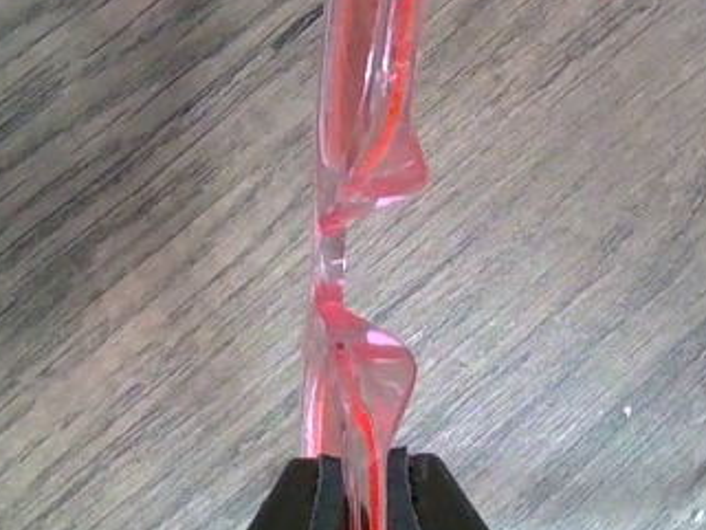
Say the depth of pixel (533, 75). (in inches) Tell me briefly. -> Roughly 6.6 inches from the viewpoint.
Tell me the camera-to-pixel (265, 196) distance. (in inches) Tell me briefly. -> I'd estimate 6.4 inches.
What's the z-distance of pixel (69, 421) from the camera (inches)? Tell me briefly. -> 6.4 inches from the camera.
